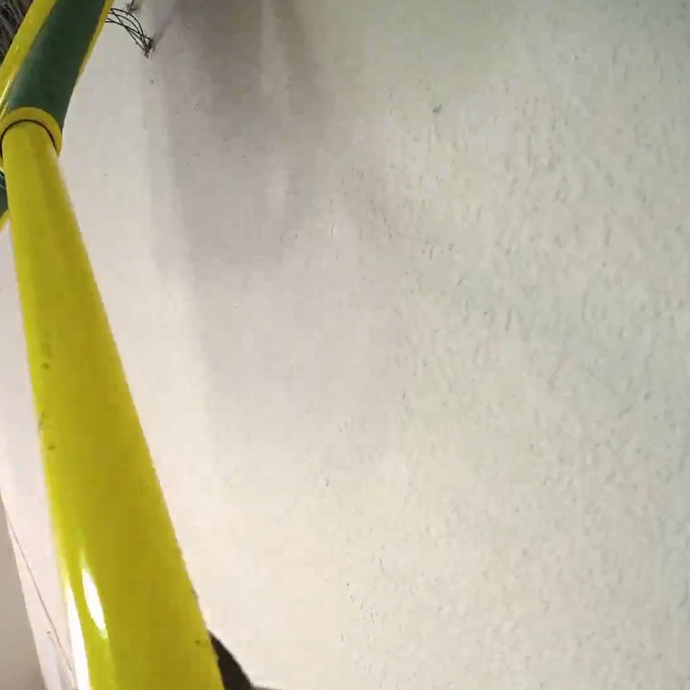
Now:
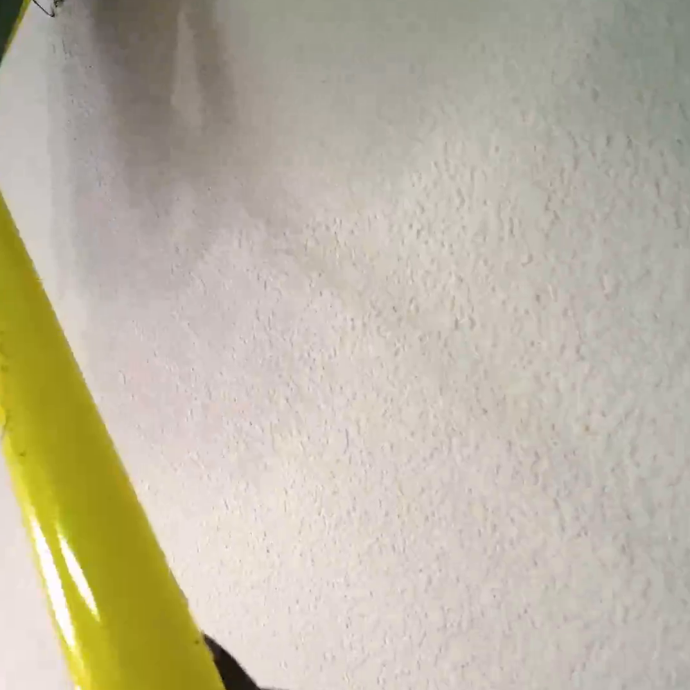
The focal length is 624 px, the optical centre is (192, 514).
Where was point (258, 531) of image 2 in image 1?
[529, 670]
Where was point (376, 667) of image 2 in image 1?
out of view
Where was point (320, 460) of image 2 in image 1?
[637, 597]
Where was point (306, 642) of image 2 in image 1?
out of view
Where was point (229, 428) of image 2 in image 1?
[483, 541]
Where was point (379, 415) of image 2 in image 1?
out of view
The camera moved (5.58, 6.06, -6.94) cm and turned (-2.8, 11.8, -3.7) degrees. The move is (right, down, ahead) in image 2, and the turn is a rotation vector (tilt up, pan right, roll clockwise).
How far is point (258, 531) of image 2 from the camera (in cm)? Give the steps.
In image 1: (529, 670)
Lens distortion: too large to triangulate
Depth ≈ 40.0 cm
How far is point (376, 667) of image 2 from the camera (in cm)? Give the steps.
In image 1: out of view, so can't triangulate
Depth ≈ 34.5 cm
